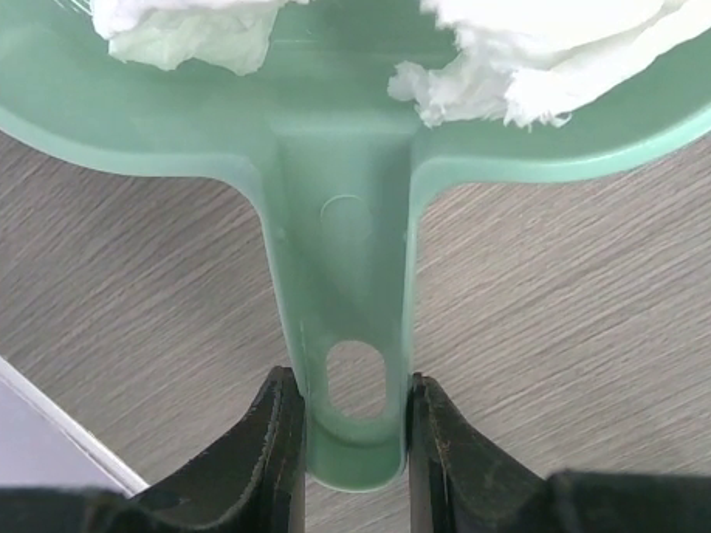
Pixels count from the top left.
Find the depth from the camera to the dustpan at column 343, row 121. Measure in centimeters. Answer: 10.5 cm.
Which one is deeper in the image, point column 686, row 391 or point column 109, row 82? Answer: Point column 686, row 391.
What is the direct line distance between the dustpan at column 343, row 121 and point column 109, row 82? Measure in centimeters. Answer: 4.4 cm.
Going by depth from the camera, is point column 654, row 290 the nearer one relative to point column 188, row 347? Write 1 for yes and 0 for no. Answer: 1
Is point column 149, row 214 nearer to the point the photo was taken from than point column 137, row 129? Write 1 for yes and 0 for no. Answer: 0
